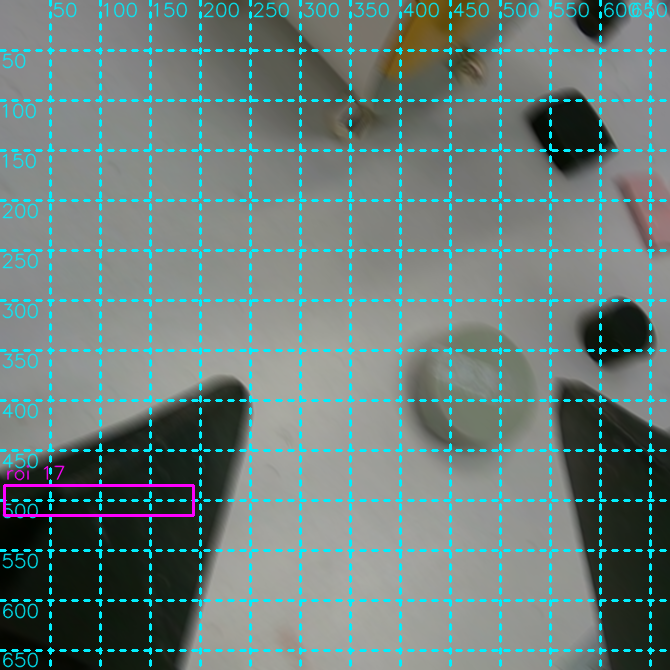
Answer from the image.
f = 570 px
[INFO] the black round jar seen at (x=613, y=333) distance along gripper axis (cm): 18.4
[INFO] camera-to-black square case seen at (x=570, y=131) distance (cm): 49.2
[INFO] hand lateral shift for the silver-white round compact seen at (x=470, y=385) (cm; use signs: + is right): +3.6
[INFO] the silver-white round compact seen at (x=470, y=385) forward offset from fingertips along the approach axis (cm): 11.5
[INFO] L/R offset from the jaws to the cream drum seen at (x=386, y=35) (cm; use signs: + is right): -1.2
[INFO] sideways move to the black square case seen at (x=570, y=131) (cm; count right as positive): +13.4
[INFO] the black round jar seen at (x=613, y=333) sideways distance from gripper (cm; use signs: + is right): +14.8
